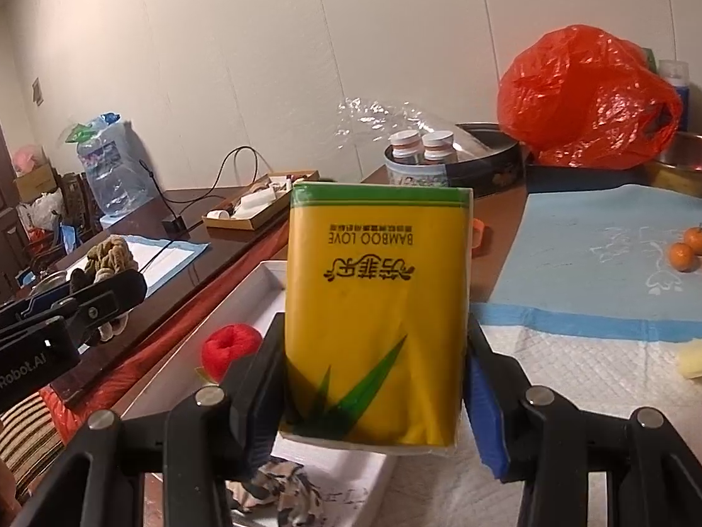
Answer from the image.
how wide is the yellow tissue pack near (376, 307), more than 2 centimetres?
yes
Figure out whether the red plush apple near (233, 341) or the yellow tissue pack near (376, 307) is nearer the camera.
Should be the yellow tissue pack.
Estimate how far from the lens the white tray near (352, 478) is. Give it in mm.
The white tray near (352, 478) sits about 246 millimetres away.
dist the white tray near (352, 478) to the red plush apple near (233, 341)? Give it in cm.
About 18 centimetres.
